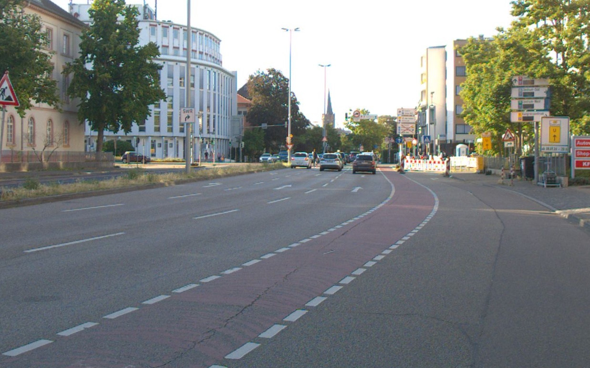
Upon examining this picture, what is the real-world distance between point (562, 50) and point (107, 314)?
37.8 metres

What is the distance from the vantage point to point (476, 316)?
24.5 feet

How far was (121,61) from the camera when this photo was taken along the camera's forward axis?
68155mm

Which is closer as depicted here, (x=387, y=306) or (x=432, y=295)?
(x=387, y=306)

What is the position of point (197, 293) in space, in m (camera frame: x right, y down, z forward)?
(-1.04, 1.12, 8.24)

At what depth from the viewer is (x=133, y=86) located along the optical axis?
66.5m

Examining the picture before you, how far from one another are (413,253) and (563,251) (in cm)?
252

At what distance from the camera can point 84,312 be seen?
7163 mm

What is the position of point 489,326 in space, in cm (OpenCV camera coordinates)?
(174, 122, 708)

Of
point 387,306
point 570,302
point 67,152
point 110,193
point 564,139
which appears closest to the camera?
point 387,306

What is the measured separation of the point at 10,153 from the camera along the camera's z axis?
58053mm

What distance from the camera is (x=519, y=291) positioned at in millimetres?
8863

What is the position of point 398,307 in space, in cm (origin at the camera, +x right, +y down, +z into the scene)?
(104, 118, 786)

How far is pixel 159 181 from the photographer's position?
3060cm

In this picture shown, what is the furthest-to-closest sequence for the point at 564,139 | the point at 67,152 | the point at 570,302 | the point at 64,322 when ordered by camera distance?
the point at 67,152
the point at 564,139
the point at 570,302
the point at 64,322

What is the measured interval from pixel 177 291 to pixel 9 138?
179ft

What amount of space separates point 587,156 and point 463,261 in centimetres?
2681

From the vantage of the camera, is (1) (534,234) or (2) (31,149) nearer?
(1) (534,234)

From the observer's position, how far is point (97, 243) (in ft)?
39.4

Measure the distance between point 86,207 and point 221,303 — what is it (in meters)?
12.1

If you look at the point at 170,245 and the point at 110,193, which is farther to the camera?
the point at 110,193

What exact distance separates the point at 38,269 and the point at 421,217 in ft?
36.9

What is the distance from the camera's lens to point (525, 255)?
12.0 metres
